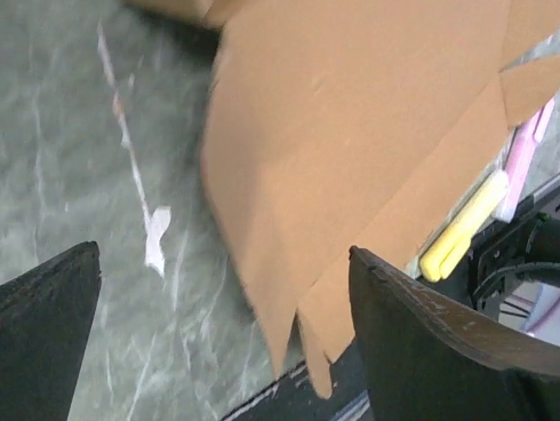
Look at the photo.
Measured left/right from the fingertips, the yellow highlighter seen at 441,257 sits 15.4 cm right.
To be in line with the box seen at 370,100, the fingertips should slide 7.1 cm right.
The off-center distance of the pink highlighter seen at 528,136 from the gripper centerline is 25.0 cm right.
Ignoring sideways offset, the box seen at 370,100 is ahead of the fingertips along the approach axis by 12.1 cm.
